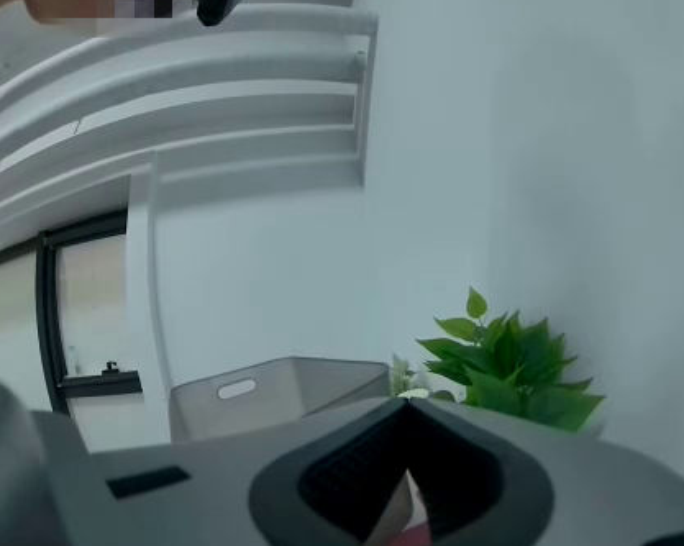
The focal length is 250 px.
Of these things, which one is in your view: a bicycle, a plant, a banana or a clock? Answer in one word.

Plant

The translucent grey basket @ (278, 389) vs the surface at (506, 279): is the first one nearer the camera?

nope

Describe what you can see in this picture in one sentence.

Beyond the dark gripper at the bottom, a grey bin with a handle hole and a leafy green plant stand against a pale wall, with white pipes overhead and a dark-framed window on the left.

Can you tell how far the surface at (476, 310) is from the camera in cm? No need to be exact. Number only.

29

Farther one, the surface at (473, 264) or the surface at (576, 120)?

surface at (473, 264)

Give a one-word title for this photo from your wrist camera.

Indoors

